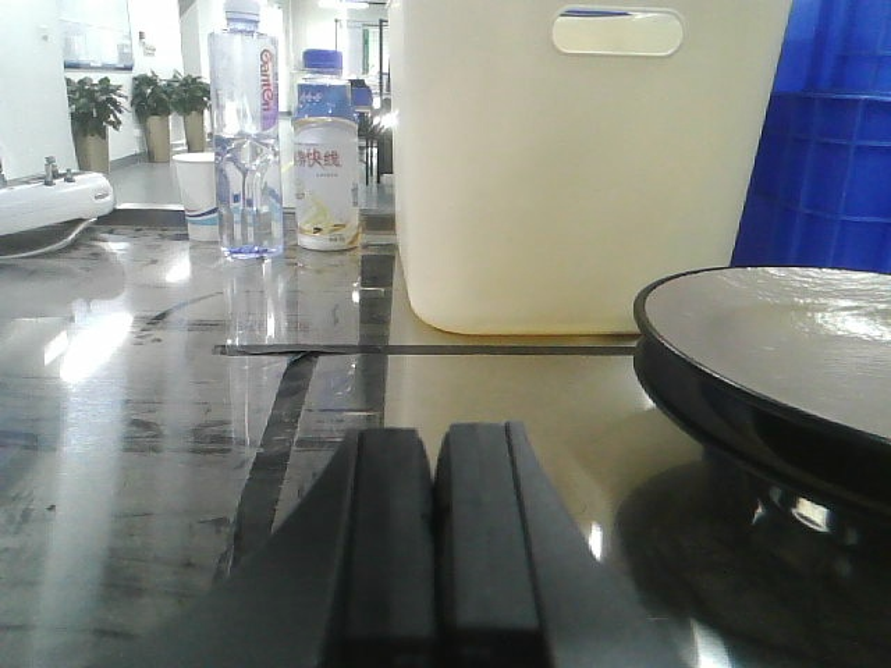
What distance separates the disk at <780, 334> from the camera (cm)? 31.6 centimetres
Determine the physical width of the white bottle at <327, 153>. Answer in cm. 6.0 centimetres
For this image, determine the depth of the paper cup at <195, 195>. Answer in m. 0.684 metres
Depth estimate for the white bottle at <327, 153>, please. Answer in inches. 25.4 inches
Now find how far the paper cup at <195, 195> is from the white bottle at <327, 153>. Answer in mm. 146 millimetres
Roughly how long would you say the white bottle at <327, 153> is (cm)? 16.0 centimetres
